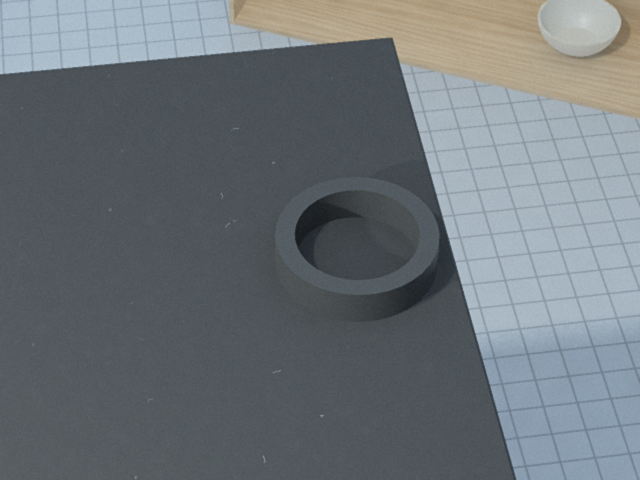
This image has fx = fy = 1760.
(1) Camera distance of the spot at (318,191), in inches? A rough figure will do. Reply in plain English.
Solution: That's 43in.
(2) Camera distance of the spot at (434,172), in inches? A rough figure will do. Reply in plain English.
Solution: That's 84in.
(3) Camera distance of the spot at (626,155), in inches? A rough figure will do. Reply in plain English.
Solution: That's 85in.
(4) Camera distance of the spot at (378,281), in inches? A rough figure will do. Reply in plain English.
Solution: That's 41in.
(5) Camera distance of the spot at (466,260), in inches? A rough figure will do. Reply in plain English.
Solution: That's 80in.
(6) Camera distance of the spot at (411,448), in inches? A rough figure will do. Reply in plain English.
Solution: That's 39in.
